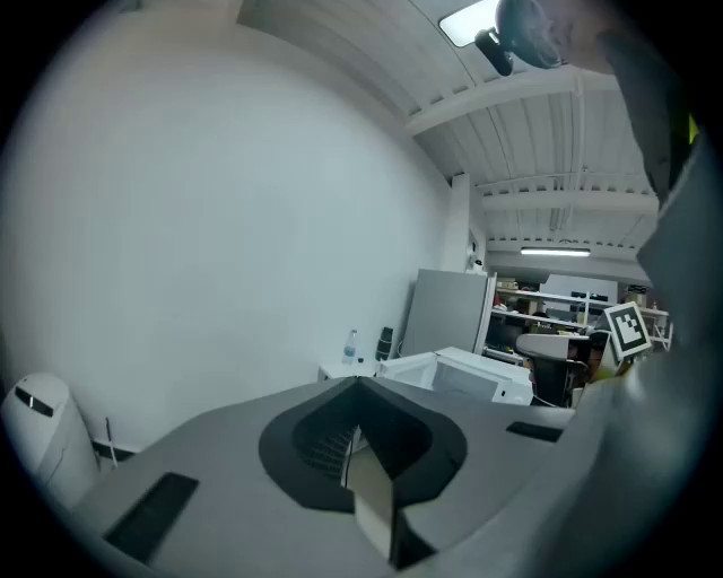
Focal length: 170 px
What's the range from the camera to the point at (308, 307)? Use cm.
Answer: 87.2 cm.
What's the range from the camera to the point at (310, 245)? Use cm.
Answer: 83.9 cm.
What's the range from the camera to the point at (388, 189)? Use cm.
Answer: 114.3 cm.
